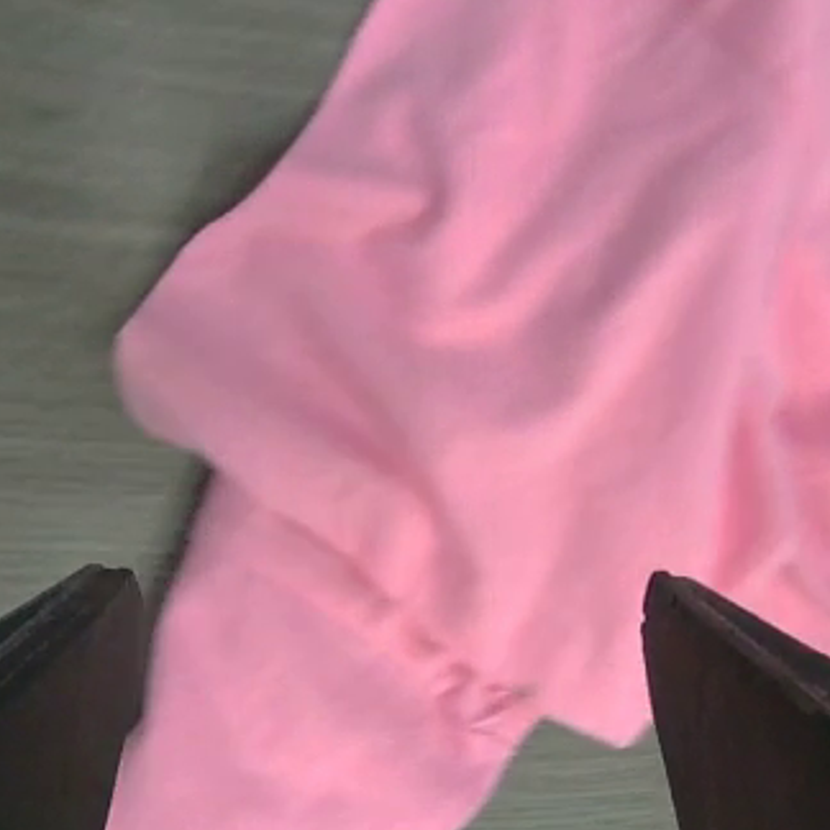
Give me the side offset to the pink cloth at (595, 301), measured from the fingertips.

right 0.048 m

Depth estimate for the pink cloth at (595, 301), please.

approximately 0.240 m

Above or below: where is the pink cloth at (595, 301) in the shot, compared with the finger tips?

above

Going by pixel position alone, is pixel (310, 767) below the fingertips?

yes

